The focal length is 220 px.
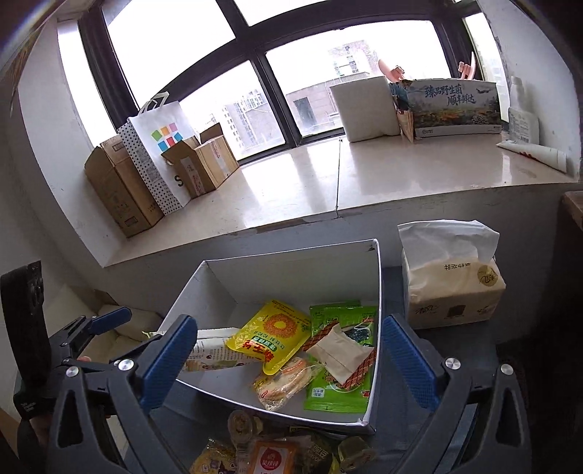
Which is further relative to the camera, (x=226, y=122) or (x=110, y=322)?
(x=226, y=122)

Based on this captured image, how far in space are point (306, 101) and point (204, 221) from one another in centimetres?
58.3

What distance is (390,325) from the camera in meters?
0.099

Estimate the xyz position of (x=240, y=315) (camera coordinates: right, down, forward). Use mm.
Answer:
(-89, 121, 410)

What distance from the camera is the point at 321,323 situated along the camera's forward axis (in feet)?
1.006

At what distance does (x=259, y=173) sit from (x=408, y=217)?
19.19 inches

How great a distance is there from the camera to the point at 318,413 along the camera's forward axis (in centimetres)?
20.9

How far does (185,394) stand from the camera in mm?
306

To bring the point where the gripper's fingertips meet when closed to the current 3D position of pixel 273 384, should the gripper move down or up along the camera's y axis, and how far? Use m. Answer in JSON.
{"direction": "down", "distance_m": 0.122}

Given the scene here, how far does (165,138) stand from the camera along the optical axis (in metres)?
0.674

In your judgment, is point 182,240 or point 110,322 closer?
point 110,322

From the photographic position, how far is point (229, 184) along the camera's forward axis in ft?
2.276

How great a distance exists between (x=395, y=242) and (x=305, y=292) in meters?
0.166

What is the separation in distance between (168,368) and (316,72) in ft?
2.915

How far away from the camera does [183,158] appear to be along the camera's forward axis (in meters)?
0.657

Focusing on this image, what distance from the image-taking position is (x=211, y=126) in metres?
0.787

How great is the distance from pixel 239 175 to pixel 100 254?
66.4 centimetres

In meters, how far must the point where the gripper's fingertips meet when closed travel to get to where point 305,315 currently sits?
0.231

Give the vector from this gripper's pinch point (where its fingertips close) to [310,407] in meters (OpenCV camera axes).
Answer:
(0.026, 0.146, 0.088)

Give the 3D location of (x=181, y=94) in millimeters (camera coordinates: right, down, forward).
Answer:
(-455, -675, 706)

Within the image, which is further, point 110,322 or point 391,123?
point 391,123

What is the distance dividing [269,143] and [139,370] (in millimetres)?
919

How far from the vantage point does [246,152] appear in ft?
2.886

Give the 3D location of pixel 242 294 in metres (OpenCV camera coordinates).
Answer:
(-0.083, 0.079, 0.407)

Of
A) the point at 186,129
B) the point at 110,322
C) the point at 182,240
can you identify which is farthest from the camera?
the point at 186,129

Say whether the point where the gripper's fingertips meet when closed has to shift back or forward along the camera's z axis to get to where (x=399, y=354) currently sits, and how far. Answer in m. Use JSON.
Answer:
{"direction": "back", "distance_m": 0.044}

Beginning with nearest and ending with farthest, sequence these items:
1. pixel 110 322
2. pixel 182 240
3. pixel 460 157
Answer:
1. pixel 110 322
2. pixel 460 157
3. pixel 182 240
